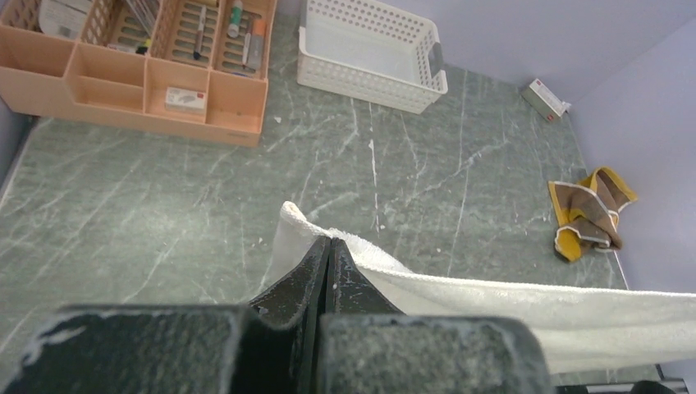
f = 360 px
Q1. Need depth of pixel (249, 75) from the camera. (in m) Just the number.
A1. 0.627

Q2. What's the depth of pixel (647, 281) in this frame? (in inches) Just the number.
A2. 30.6

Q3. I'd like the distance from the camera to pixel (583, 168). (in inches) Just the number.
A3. 35.0

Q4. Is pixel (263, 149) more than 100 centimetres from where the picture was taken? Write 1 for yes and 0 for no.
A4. 0

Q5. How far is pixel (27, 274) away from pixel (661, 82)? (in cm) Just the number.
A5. 121.6

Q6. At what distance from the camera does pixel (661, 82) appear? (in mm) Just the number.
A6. 805

